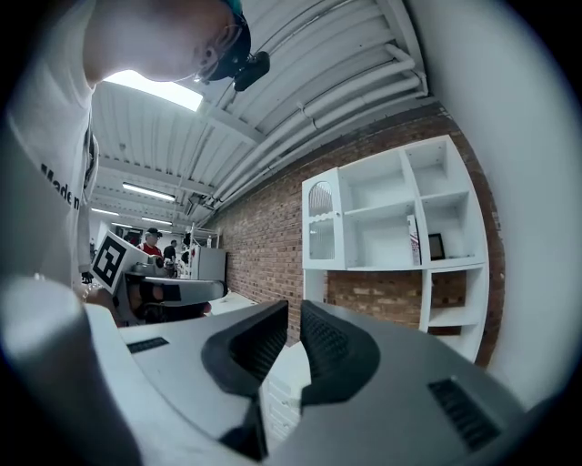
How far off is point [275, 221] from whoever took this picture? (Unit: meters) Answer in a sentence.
The estimated depth of point [275, 221] from the camera is 1.682 m.
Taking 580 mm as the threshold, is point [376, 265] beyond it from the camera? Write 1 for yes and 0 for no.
1
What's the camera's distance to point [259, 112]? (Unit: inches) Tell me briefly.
From the lens, point [259, 112] is about 49.5 in away.
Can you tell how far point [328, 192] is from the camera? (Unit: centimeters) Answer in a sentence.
Seen from the camera, point [328, 192] lies at a depth of 85.4 cm.
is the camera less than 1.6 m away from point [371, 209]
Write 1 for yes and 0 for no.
1
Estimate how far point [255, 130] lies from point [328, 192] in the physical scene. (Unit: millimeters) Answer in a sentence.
Measured in 3D, the distance from point [328, 192] to point [255, 130] is 1384 mm.
